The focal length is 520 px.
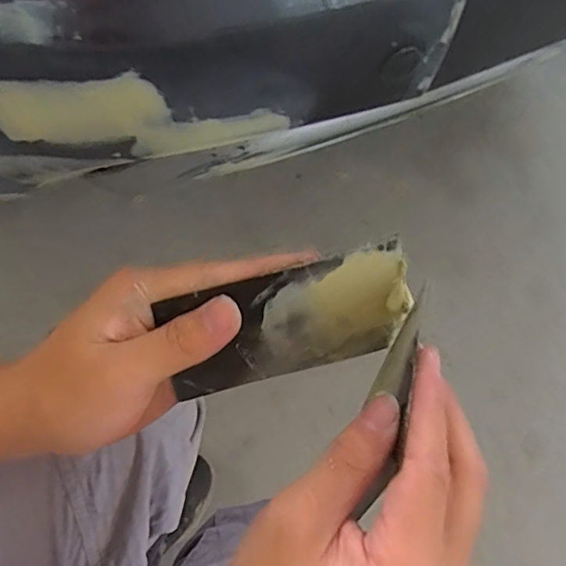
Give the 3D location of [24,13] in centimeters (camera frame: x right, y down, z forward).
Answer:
(-12.8, -13.4, 25.8)

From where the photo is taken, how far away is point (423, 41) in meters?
0.338

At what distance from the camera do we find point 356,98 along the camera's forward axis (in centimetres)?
36.7

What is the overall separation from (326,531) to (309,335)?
0.292 feet

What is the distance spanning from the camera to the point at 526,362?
0.822m

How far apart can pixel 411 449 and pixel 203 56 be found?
0.761 feet

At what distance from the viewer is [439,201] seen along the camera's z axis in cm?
94.6

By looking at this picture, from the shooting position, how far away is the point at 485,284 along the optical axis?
88.8cm

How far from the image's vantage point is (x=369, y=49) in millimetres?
330

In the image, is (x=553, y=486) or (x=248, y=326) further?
(x=553, y=486)

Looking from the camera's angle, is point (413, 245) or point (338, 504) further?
point (413, 245)

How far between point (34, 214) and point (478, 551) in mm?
866

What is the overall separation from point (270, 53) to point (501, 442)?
70.0cm

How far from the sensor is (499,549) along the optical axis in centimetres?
71.6

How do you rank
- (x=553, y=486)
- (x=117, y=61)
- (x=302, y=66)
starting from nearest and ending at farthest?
(x=117, y=61) < (x=302, y=66) < (x=553, y=486)

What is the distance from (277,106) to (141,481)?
10.24 inches

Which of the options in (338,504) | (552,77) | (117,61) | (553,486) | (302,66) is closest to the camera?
(338,504)

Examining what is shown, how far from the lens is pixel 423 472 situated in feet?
0.607

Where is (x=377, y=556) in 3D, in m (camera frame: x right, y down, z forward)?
(0.032, 0.094, 0.179)

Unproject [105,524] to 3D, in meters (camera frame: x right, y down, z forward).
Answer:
(-0.114, 0.155, 0.334)

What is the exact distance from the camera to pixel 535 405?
80.5 centimetres

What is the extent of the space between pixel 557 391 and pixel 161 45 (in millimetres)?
782

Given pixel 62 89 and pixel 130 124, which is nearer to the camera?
pixel 62 89
